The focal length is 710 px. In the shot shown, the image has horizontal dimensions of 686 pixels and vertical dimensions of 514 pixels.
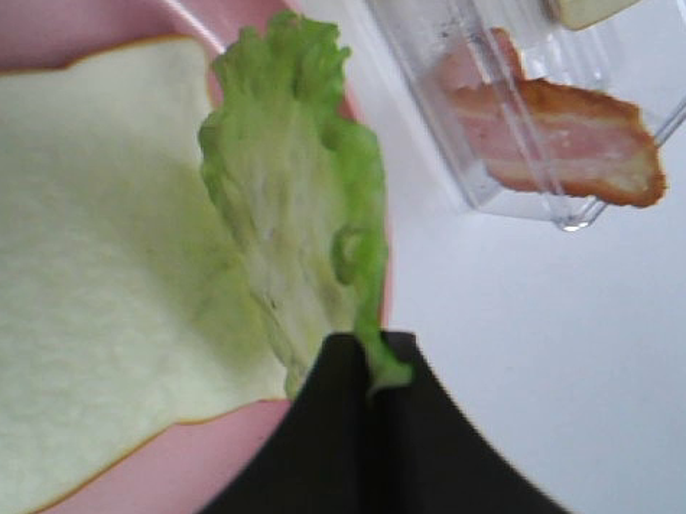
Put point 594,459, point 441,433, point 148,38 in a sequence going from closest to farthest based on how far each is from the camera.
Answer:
point 441,433
point 148,38
point 594,459

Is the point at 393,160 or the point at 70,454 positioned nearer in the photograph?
the point at 70,454

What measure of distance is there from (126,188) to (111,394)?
52 mm

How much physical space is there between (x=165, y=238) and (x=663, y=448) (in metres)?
0.301

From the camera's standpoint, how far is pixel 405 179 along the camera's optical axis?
27.3 centimetres

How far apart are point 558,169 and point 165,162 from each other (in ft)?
0.428

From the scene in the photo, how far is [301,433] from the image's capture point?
88 millimetres

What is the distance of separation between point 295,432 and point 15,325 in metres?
0.109

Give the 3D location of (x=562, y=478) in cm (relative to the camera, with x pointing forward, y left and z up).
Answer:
(32.8, -9.8, -9.9)

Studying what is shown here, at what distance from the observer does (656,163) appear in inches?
8.04

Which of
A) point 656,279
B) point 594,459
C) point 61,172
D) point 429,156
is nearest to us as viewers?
point 61,172

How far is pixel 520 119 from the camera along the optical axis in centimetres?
23.6

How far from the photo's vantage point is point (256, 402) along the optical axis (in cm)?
22.3

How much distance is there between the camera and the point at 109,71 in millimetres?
179

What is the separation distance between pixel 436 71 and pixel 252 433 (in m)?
0.142

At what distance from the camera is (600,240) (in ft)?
1.134

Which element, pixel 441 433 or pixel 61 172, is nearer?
pixel 441 433

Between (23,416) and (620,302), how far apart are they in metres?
0.279

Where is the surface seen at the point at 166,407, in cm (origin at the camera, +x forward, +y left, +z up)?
(19.2, 4.6, -3.9)

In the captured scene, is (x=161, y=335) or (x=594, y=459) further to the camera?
(x=594, y=459)

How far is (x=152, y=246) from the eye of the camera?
0.604 feet

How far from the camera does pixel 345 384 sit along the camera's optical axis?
0.099 meters

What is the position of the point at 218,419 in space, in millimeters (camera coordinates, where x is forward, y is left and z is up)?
(220, 37, -48)
